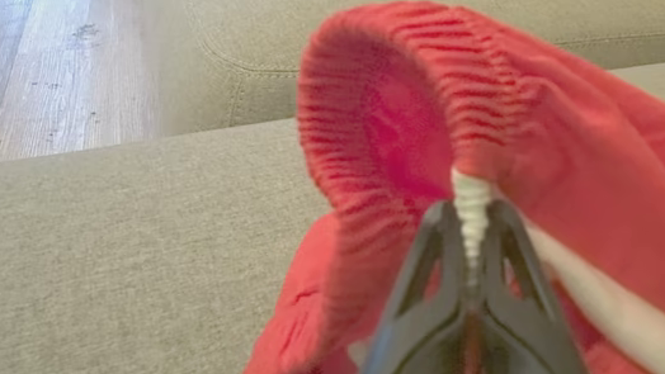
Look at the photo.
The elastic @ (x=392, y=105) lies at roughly 11 cm from the camera.
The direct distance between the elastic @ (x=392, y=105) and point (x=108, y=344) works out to 13 cm.
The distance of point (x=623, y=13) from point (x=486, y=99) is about 56 cm.
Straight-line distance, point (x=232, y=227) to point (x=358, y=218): 14 cm.
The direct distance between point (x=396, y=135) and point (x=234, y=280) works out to 12 cm.
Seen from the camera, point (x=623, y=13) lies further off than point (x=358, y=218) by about 45 cm.
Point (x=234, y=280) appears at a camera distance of 22 cm.
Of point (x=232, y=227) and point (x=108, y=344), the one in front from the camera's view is point (x=108, y=344).
